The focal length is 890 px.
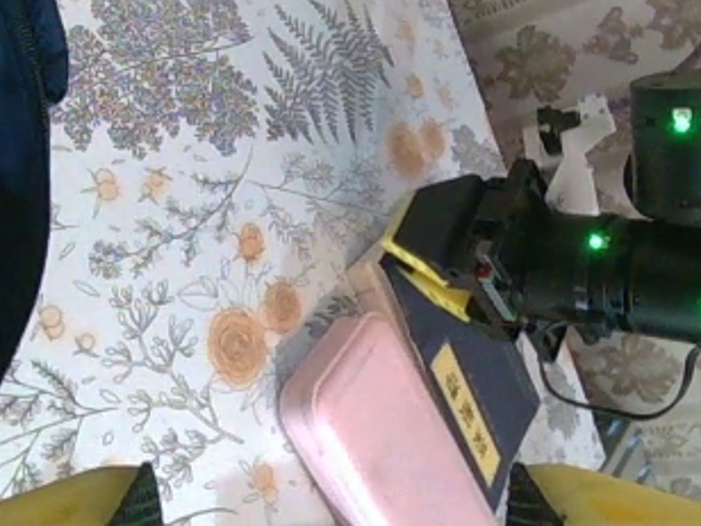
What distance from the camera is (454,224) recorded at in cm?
46.8

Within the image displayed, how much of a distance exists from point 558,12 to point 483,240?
0.36 metres

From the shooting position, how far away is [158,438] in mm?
403

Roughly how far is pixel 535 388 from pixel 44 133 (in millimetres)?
472

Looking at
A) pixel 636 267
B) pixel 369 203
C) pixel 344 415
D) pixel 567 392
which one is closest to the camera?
pixel 636 267

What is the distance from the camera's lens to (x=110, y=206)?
1.320 ft

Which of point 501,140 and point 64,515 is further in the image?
point 501,140

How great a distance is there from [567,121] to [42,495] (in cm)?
43.7

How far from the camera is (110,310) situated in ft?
1.29

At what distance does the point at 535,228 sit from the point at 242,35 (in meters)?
0.20

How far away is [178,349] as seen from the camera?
1.376 ft

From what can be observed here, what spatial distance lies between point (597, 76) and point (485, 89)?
10.1 centimetres

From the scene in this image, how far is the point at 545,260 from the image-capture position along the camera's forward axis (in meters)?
0.44

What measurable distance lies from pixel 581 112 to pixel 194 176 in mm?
210

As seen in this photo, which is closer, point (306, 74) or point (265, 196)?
point (265, 196)

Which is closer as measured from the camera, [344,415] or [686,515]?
[686,515]

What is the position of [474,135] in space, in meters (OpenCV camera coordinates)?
(0.096, -0.100, 0.690)

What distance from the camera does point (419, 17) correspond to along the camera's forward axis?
657 millimetres

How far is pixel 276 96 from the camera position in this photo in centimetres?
50.8

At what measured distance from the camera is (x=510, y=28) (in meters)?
0.75

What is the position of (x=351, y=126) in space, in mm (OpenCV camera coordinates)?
(1, -87, 561)

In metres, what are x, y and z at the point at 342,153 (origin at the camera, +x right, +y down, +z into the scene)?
(-0.005, -0.068, 0.549)

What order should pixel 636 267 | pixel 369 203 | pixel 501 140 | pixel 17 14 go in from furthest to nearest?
pixel 501 140
pixel 369 203
pixel 636 267
pixel 17 14
